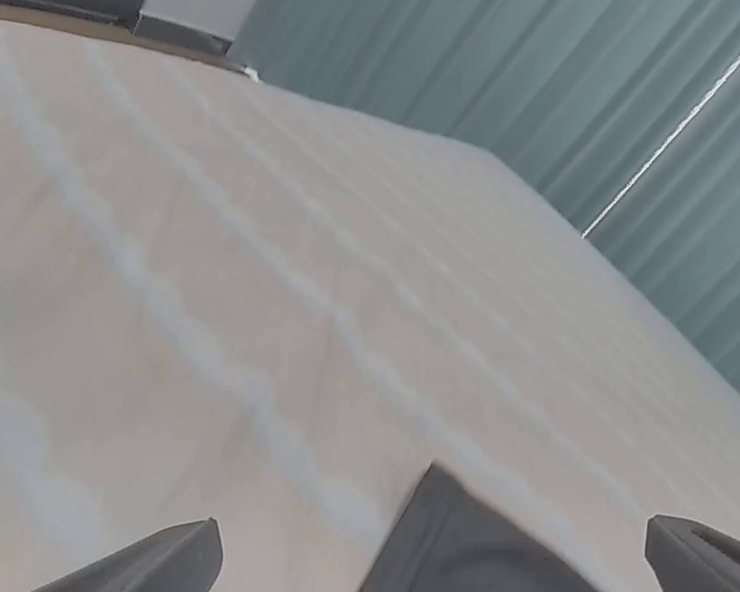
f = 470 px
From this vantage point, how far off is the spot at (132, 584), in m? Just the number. 0.066
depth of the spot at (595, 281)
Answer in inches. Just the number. 28.5
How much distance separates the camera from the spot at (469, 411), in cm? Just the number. 23.7
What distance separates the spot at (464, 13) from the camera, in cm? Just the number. 140.1
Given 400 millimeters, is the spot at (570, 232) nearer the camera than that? no
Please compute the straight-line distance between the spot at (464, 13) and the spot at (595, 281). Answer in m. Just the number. 1.150
